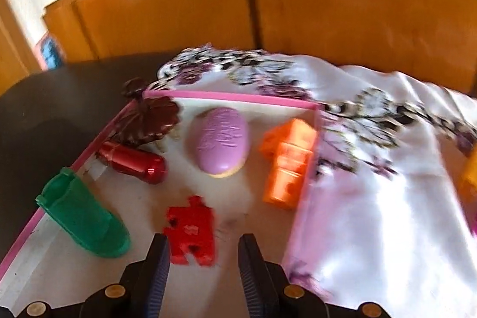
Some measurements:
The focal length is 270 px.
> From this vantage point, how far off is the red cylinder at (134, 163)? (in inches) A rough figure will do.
Roughly 8 in.
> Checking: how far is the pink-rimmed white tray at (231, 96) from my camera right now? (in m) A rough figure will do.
Approximately 0.24 m.
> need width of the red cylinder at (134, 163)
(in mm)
I'd estimate 24 mm.
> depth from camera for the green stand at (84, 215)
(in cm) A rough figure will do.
Maybe 17 cm.
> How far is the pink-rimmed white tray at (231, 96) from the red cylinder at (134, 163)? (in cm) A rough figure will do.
Roughly 11 cm in a straight line.
